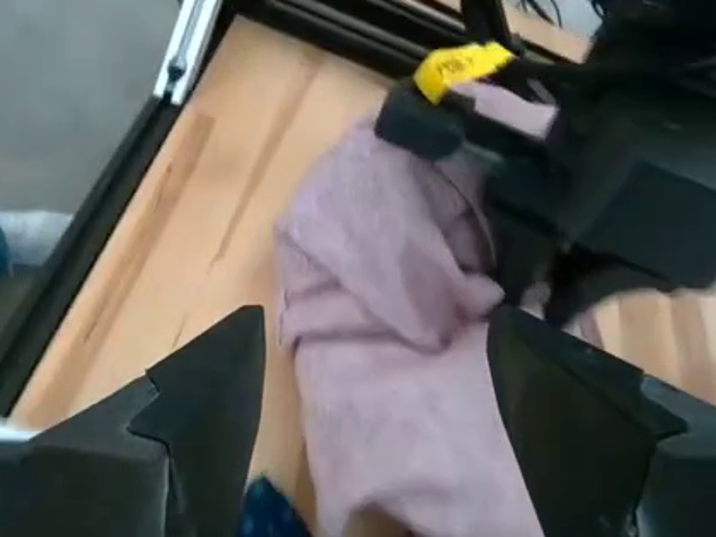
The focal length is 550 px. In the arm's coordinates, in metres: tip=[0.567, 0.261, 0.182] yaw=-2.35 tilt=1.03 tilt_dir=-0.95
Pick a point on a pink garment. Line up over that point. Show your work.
Pink garment: at (392, 302)
Where the gripper would land: (235, 502)
Offset right in the image: about 0.049 m
Offset up in the image: about 0.068 m
Image right, in the arm's axes = (cos(yaw), sin(yaw)) = (cos(-2.35), sin(-2.35)) = (-0.703, -0.711)
Image up, in the arm's axes = (-sin(yaw), cos(yaw)) = (0.711, -0.703)
Move = offset right * image right + offset up * image up = 0.049 * (-0.703, -0.711) + 0.068 * (0.711, -0.703) = (0.014, -0.083) m
Target = tip + move = (0.567, 0.261) + (0.014, -0.083) = (0.581, 0.178) m
Distance to move = sqrt(0.014^2 + (-0.083)^2) = 0.084 m
Already lined up (within 0.02 m)? 0.084 >= 0.02, so no
